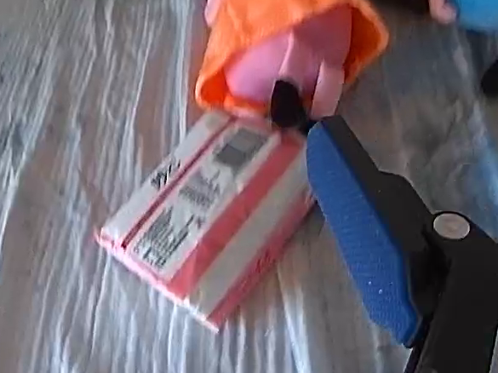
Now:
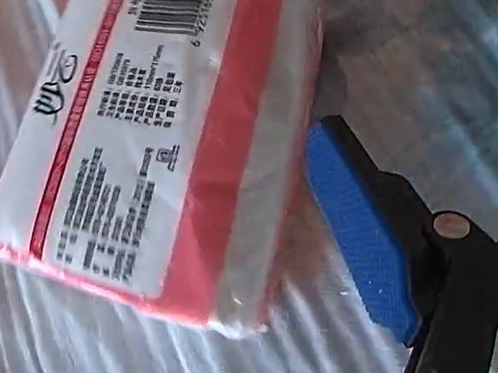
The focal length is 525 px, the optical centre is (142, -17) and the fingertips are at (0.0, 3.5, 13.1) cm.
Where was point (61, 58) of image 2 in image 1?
[172, 160]
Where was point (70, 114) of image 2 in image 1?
[166, 188]
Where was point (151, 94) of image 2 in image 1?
[205, 192]
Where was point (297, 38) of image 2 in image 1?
[286, 192]
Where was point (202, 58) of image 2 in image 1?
[234, 184]
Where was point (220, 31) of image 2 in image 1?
[248, 175]
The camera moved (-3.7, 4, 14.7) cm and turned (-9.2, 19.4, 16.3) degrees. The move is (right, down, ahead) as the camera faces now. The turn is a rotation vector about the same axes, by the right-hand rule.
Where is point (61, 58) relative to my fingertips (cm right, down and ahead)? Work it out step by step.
Same point in image 1: (172, 160)
Lens distortion: too large to triangulate
Depth by eye ≈ 15.5 cm
Right of the camera = (x - centre x) × depth / focal length = (61 - 142) × 15.5 / 525 = -2.4 cm
Down from the camera = (y - centre y) × depth / focal length = (58 - (-17)) × 15.5 / 525 = 2.2 cm
Offset = (right, down, depth) - fingertips = (-2.4, 2.2, 15.5) - (0.0, 3.5, 13.1) = (-2.4, -1.3, 2.4) cm
If I closed now, would that point be between the fingertips? no
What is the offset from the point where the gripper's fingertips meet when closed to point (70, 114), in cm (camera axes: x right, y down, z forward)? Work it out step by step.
Same point in image 1: (166, 188)
Lens distortion: too large to triangulate
Depth by eye ≈ 14.3 cm
Right of the camera = (x - centre x) × depth / focal length = (70 - 142) × 14.3 / 525 = -2.0 cm
Down from the camera = (y - centre y) × depth / focal length = (114 - (-17)) × 14.3 / 525 = 3.6 cm
Offset = (right, down, depth) - fingertips = (-2.0, 3.6, 14.3) - (0.0, 3.5, 13.1) = (-2.0, 0.1, 1.2) cm
If I closed now, would that point be between the fingertips? maybe
